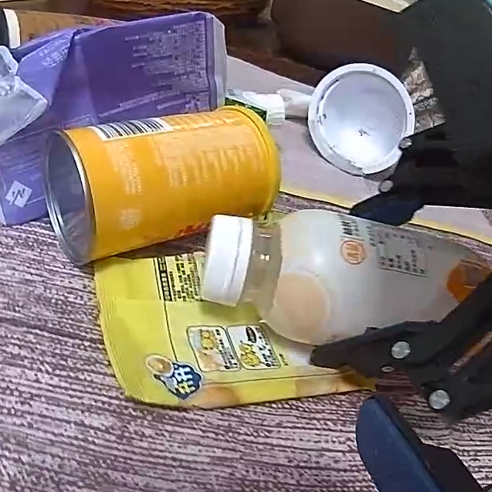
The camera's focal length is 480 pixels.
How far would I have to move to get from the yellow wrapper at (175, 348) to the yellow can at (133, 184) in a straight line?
7.4 centimeters
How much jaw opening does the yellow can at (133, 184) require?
5.9 centimeters
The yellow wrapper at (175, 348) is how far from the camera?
20.5 centimeters
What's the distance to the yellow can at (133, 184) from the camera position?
20.6 centimeters
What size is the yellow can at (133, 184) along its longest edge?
12.6 centimeters
